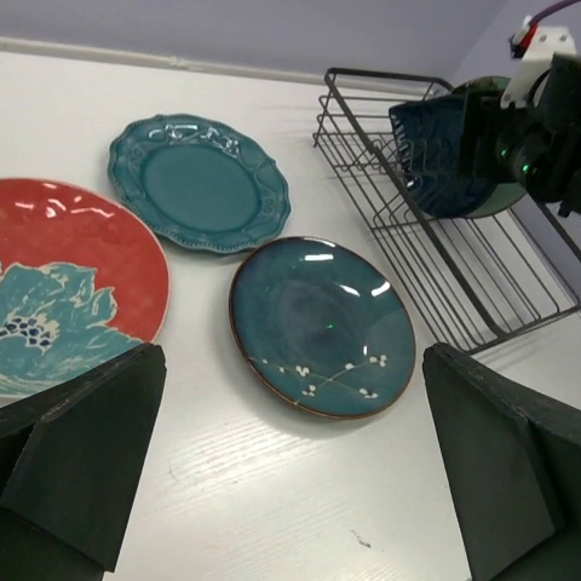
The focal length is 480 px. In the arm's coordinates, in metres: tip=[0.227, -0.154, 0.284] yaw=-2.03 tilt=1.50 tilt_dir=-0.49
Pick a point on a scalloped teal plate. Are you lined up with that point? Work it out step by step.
Scalloped teal plate: at (200, 182)
Going straight down, the gripper lands at: (156, 510)
Offset right in the picture: about -0.013 m (as if seen from straight overhead; perspective puts the point's pixel right of the landing spot)
Offset up in the picture: about 0.348 m
Picture right, in the arm's axes = (cos(yaw), sin(yaw)) = (cos(-2.03), sin(-2.03)) = (-0.443, -0.896)
Picture up, in the arm's axes = (-sin(yaw), cos(yaw)) = (0.896, -0.443)
Move = offset right * picture right + offset up * picture up = -0.013 * (-0.443, -0.896) + 0.348 * (0.896, -0.443) = (0.318, -0.143) m
Goal = tip + move = (0.227, -0.154) + (0.318, -0.143) = (0.545, -0.297) m
Distance to move = sqrt(0.318^2 + (-0.143)^2) = 0.349 m
Lined up (within 0.02 m)? 0.349 >= 0.02, so no
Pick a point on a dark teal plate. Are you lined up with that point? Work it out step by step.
Dark teal plate: at (321, 323)
Going straight down, the gripper lands at: (156, 510)
Offset right in the picture: about 0.139 m
Offset up in the picture: about 0.196 m
Picture right, in the arm's axes = (cos(yaw), sin(yaw)) = (cos(-2.03), sin(-2.03)) = (-0.443, -0.896)
Picture up, in the arm's axes = (-sin(yaw), cos(yaw)) = (0.896, -0.443)
Move = offset right * picture right + offset up * picture up = 0.139 * (-0.443, -0.896) + 0.196 * (0.896, -0.443) = (0.114, -0.211) m
Goal = tip + move = (0.227, -0.154) + (0.114, -0.211) = (0.341, -0.365) m
Distance to move = sqrt(0.114^2 + (-0.211)^2) = 0.240 m
Lined up (within 0.02 m)? 0.240 >= 0.02, so no
